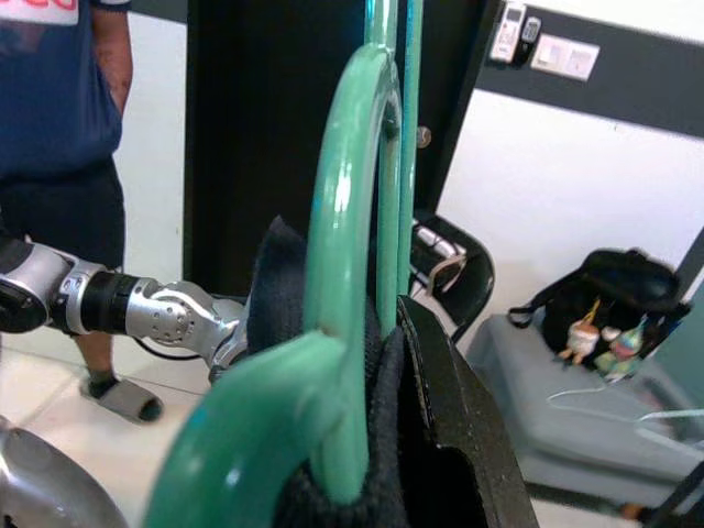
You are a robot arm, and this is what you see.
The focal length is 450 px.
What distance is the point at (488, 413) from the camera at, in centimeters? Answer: about 7.7 centimeters
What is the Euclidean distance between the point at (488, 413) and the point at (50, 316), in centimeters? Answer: about 43.6 centimeters
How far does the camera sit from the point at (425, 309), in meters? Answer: about 0.099 meters
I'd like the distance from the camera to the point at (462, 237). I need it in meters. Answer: about 1.112 meters
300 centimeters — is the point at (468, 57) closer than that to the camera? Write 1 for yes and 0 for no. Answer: 1
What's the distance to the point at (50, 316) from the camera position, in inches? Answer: about 15.7 inches
